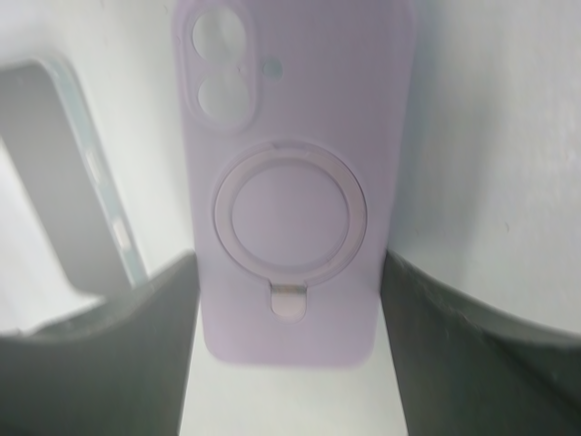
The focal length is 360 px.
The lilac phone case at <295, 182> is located 3.8 cm from the end effector's fingertips.
